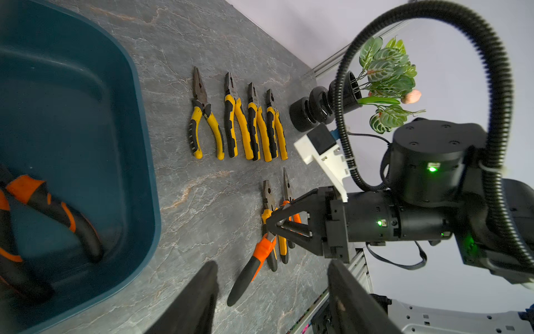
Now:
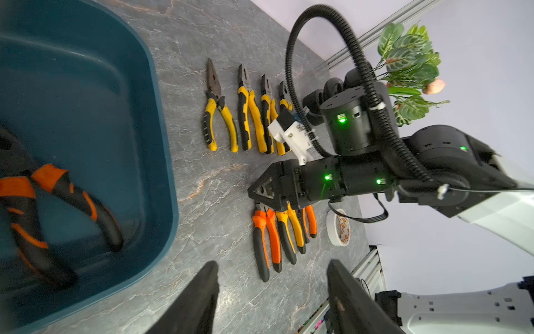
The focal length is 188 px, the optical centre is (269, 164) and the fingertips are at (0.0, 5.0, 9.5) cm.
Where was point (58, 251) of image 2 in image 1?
[34, 265]
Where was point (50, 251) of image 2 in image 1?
[25, 264]
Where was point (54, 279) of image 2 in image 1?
[29, 293]
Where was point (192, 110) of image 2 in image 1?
[177, 118]
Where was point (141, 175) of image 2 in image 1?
[124, 185]
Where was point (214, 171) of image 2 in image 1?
[200, 179]
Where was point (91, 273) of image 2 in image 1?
[68, 286]
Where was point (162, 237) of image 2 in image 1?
[144, 246]
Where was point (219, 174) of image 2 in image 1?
[205, 182]
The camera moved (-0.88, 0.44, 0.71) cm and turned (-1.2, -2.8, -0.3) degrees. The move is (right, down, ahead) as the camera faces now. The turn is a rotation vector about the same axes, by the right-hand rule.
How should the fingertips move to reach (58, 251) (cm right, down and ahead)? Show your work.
Same point in image 1: (34, 265)
Lens distortion: small
Without the rotation = (34, 265) rotated by (1.2, 2.8, 0.3) degrees = (58, 253)
Disparity in y = 253 - 251 = 2 px, too small to triangulate
Estimated depth: about 17.0 cm
Right of the camera: about -19.1 cm
Down from the camera: about 7.4 cm
Offset = (right, down, depth) - fingertips = (-19.1, 7.4, 17.0) - (0.0, 5.0, 9.5) = (-19.1, 2.4, 7.5) cm
Between the fingers? no
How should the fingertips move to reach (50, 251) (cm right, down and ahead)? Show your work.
Same point in image 1: (25, 264)
Lens distortion: small
Without the rotation = (25, 264) rotated by (1.2, 2.8, 0.3) degrees = (50, 252)
Disparity in y = 252 - 251 = 1 px, too small to triangulate
Estimated depth: about 15.8 cm
Right of the camera: about -18.5 cm
Down from the camera: about 6.8 cm
Offset = (right, down, depth) - fingertips = (-18.5, 6.8, 15.8) - (0.0, 5.0, 9.5) = (-18.5, 1.8, 6.3) cm
Between the fingers? no
